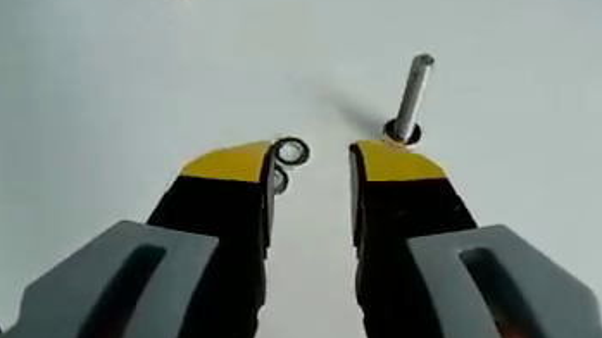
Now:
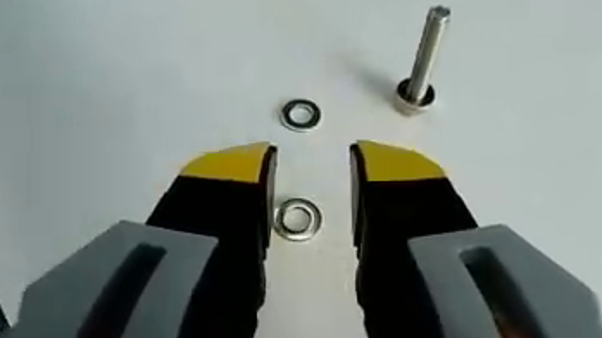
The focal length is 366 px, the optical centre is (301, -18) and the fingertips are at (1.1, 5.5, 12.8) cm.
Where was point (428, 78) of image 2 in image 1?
[414, 119]
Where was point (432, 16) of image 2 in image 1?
[416, 64]
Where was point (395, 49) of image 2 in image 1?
[383, 88]
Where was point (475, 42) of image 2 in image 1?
[462, 79]
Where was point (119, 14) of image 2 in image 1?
[114, 48]
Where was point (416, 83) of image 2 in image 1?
[402, 125]
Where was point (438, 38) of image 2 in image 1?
[423, 85]
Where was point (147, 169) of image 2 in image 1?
[139, 196]
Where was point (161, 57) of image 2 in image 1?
[154, 92]
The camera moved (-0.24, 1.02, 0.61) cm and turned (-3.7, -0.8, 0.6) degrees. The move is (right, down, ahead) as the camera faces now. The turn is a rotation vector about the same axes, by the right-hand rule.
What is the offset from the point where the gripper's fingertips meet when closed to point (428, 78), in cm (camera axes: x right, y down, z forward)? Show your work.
In image 1: (414, 119)
Lens distortion: too large to triangulate
Depth by eye ≈ 15.2 cm
Right of the camera ≈ 5.7 cm
Down from the camera ≈ 4.3 cm
Offset = (right, down, depth) − fingertips = (5.7, 4.3, 15.2) − (1.1, 5.5, 12.8) = (4.6, -1.2, 2.4) cm
Is that point where the fingertips would close? no
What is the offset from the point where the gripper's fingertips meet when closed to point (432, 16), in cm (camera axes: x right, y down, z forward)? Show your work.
In image 1: (416, 64)
Lens distortion: too large to triangulate
Depth by eye ≈ 13.5 cm
Right of the camera ≈ 5.1 cm
Down from the camera ≈ 1.3 cm
Offset = (right, down, depth) − fingertips = (5.1, 1.3, 13.5) − (1.1, 5.5, 12.8) = (4.0, -4.2, 0.7) cm
Is that point where the fingertips would close? no
